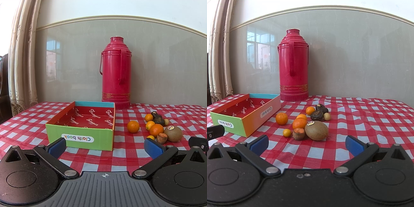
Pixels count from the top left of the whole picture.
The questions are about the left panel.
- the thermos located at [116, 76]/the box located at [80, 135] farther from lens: the thermos
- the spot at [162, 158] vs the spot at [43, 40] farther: the spot at [43, 40]
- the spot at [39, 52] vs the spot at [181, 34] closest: the spot at [181, 34]
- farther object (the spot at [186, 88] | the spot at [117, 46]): the spot at [186, 88]
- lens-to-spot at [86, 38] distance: 24.8 inches
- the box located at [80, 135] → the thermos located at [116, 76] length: 13.5 inches
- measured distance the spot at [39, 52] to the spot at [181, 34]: 37.3 inches
